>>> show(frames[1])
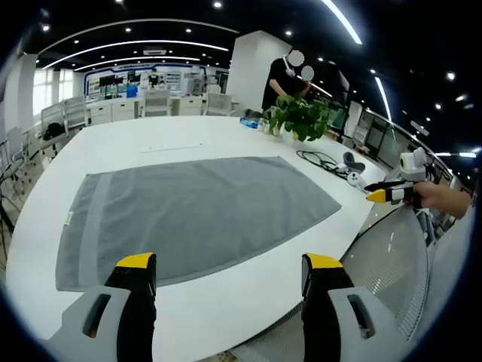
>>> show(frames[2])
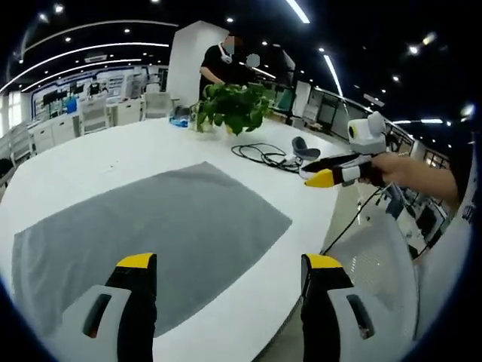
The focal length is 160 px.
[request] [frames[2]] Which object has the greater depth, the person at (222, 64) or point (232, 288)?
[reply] The person at (222, 64).
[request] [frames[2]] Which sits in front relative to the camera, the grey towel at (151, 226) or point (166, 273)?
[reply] Point (166, 273).
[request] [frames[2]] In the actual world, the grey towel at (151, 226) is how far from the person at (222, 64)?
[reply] 164.7 cm.
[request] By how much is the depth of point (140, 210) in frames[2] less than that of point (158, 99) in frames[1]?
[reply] 193.8 cm.
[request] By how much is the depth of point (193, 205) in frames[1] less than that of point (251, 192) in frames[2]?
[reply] 10.8 cm.
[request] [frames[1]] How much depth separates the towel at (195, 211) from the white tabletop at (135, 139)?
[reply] 25.9 cm.
